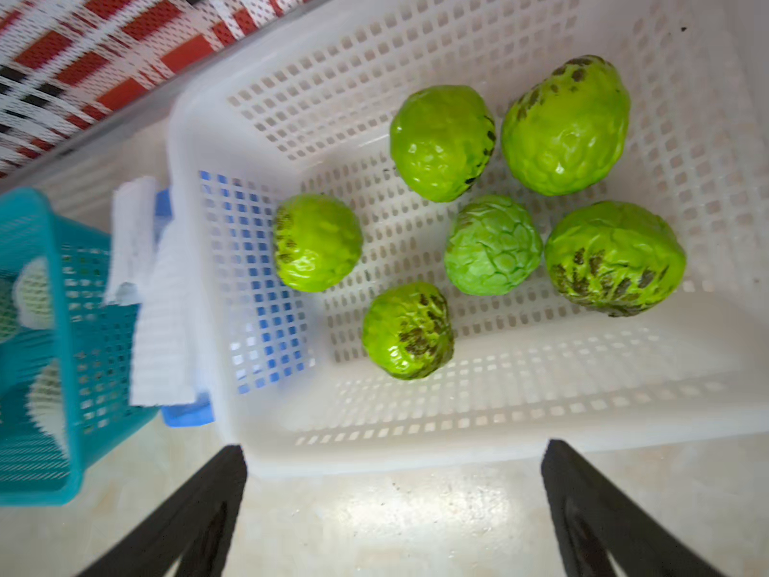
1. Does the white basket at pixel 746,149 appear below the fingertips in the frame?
no
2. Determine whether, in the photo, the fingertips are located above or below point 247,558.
above
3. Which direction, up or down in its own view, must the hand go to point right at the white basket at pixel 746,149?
up
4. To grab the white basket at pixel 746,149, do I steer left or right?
right
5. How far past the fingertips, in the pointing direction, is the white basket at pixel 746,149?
4.2 inches
